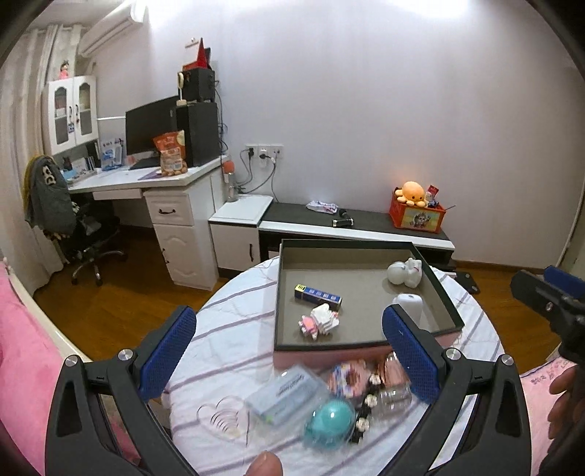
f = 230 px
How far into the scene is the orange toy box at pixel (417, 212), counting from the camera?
about 1172 mm
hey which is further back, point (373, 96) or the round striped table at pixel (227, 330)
point (373, 96)
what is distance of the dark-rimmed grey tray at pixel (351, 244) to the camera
about 441 mm
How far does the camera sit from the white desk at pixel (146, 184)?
about 996 mm
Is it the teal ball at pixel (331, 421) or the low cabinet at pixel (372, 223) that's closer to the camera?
the teal ball
